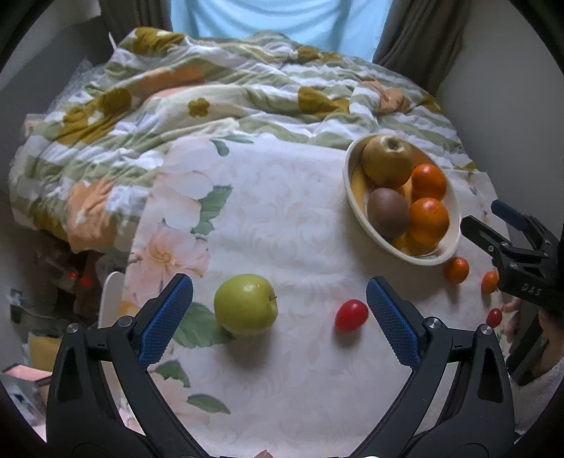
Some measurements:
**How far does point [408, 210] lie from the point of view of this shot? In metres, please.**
0.214 m

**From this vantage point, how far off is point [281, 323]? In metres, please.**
0.193 m

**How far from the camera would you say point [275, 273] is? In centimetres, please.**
21.5 cm

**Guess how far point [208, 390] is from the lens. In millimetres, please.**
152 mm

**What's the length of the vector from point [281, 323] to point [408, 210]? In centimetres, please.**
18.1 cm

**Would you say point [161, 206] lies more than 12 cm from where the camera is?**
yes

